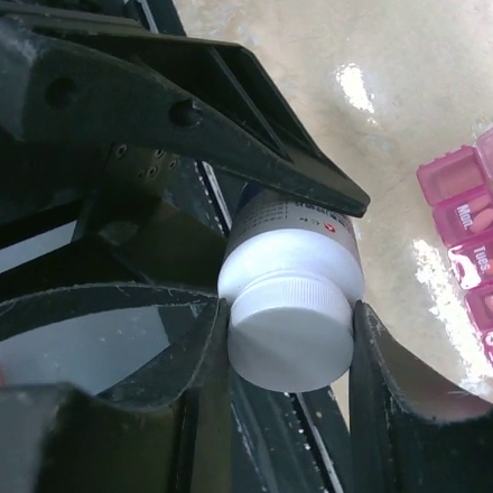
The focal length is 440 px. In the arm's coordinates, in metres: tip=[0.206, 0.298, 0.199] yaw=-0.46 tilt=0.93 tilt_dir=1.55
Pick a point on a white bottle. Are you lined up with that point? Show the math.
White bottle: pixel (290, 276)
Spot straight below the gripper: (293, 310)
Error right in the picture ≈ 0.008 m
Error up in the picture ≈ 0.013 m
Picture right, in the arm's axes = (cos(yaw), sin(yaw)) = (cos(-0.46), sin(-0.46)) = (0.896, -0.444)
Picture up, in the arm's axes = (-sin(yaw), cos(yaw)) = (0.444, 0.896)
Move = error right × picture right + error up × picture up = 0.008 × (0.896, -0.444) + 0.013 × (0.444, 0.896) = (0.013, 0.008) m
Goal = tip + move = (0.206, 0.298) + (0.013, 0.008) = (0.219, 0.306) m
Length of the move = √(0.013² + 0.008²) = 0.015 m
Lined up (within 0.02 m)? 0.015 < 0.02, so yes
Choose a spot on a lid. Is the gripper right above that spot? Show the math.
Lid: pixel (290, 323)
Spot straight below the gripper: (293, 310)
Error right in the picture ≈ 0.011 m
Error up in the picture ≈ 0.000 m
Picture right, in the arm's axes = (cos(yaw), sin(yaw)) = (cos(-0.46), sin(-0.46)) = (0.896, -0.444)
Picture up, in the arm's axes = (-sin(yaw), cos(yaw)) = (0.444, 0.896)
Move = error right × picture right + error up × picture up = 0.011 × (0.896, -0.444) + 0.000 × (0.444, 0.896) = (0.010, -0.005) m
Goal = tip + move = (0.206, 0.298) + (0.010, -0.005) = (0.216, 0.293) m
Length of the move = √(0.010² + (-0.005)²) = 0.011 m
Lined up (within 0.02 m)? 0.011 < 0.02, so yes
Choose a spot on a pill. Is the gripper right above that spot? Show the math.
Pill: pixel (482, 220)
Spot straight below the gripper: (293, 310)
Error right in the picture ≈ 0.038 m
Error up in the picture ≈ 0.032 m
Picture right, in the arm's axes = (cos(yaw), sin(yaw)) = (cos(-0.46), sin(-0.46)) = (0.896, -0.444)
Picture up, in the arm's axes = (-sin(yaw), cos(yaw)) = (0.444, 0.896)
Move = error right × picture right + error up × picture up = 0.038 × (0.896, -0.444) + 0.032 × (0.444, 0.896) = (0.048, 0.012) m
Goal = tip + move = (0.206, 0.298) + (0.048, 0.012) = (0.254, 0.310) m
Length of the move = √(0.048² + 0.012²) = 0.049 m
Lined up (within 0.02 m)? 0.049 ≥ 0.02, so no
